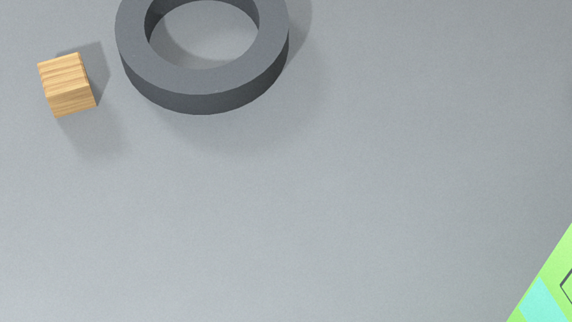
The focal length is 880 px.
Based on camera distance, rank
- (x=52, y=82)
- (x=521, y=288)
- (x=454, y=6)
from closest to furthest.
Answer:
(x=521, y=288)
(x=52, y=82)
(x=454, y=6)

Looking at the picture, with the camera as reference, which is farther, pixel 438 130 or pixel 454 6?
pixel 454 6

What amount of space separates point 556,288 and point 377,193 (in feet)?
0.512

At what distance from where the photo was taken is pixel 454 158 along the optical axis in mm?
557

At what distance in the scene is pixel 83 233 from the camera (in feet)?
1.743

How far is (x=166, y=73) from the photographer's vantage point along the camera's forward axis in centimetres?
55.9

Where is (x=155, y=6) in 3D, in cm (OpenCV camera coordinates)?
(-8.8, -10.4, 59.4)

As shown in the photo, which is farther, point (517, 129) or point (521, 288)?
point (517, 129)

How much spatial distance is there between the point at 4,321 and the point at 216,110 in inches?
7.17

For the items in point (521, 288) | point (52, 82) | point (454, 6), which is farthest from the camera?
point (454, 6)

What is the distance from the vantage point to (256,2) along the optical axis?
0.587 metres

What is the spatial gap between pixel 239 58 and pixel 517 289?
0.223 metres

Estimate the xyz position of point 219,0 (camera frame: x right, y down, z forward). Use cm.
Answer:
(-4.7, -11.2, 61.7)

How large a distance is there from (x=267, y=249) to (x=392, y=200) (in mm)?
84

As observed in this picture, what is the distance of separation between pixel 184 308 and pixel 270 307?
50mm

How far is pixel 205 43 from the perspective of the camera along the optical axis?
1.969 feet

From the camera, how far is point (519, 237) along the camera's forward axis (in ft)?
1.738

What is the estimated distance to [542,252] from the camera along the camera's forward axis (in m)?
0.525

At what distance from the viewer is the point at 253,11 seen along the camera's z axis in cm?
59.8

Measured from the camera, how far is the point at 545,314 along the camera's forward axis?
43.3cm

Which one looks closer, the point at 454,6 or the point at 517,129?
the point at 517,129

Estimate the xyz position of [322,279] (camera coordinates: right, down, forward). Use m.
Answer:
(0.021, 0.069, 0.517)
